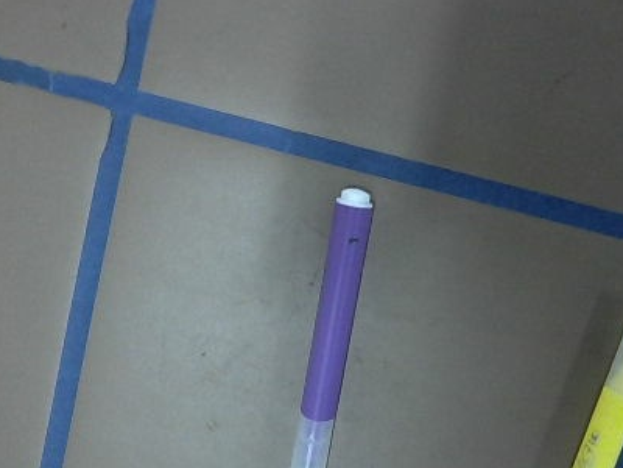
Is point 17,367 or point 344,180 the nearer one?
point 344,180

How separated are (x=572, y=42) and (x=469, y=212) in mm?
78

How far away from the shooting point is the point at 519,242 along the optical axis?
301mm

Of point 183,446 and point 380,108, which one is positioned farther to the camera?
point 183,446

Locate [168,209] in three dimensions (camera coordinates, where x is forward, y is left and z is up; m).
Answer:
(0.311, 0.061, 0.010)

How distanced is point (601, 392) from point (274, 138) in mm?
174

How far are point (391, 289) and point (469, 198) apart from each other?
0.165ft

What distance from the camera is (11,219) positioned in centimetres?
31.7

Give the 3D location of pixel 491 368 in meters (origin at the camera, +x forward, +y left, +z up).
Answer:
(0.309, -0.077, -0.058)

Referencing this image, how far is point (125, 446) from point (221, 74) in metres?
0.172

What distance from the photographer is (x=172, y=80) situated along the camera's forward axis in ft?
0.993

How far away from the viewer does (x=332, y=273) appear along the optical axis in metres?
0.299

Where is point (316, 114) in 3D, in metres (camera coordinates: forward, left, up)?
(0.300, -0.002, 0.049)

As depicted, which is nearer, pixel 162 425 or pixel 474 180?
pixel 474 180

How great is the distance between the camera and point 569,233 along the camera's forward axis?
29.8 cm

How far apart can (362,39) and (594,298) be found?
14.4 centimetres

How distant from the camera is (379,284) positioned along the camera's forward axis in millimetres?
308

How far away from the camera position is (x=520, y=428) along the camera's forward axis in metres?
0.312

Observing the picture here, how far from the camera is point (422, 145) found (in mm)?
298

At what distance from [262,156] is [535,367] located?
0.147 meters

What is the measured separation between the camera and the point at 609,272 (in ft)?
0.982
